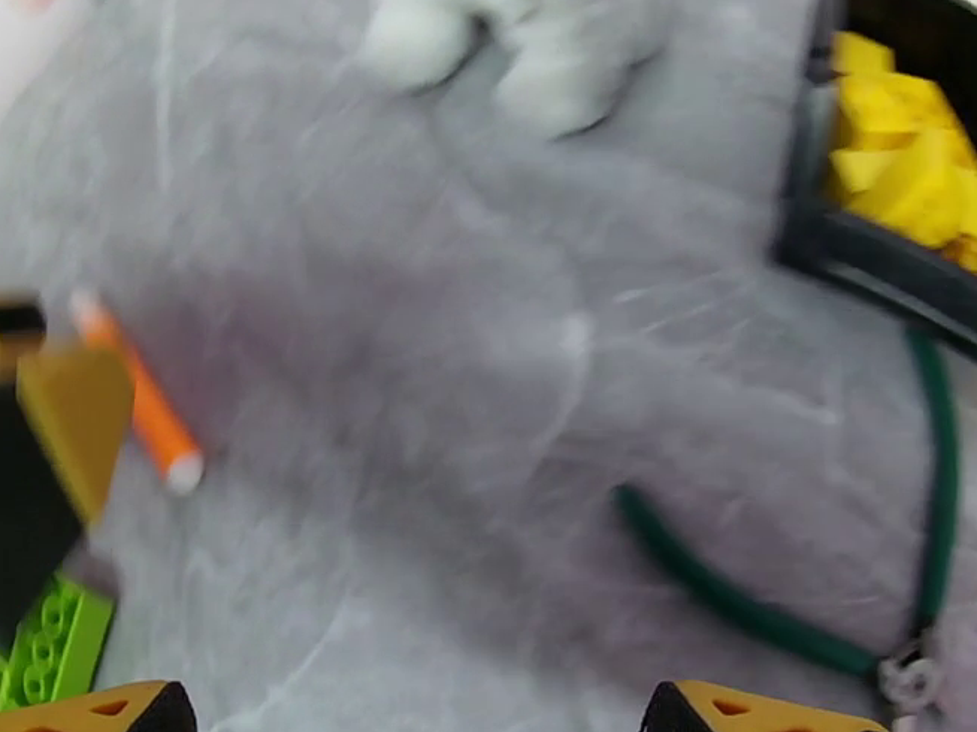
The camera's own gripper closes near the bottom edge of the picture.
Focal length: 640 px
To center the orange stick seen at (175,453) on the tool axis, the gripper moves 3.6 inches left and 1.3 inches down.
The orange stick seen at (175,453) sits 6.6 inches from the gripper's fingertips.
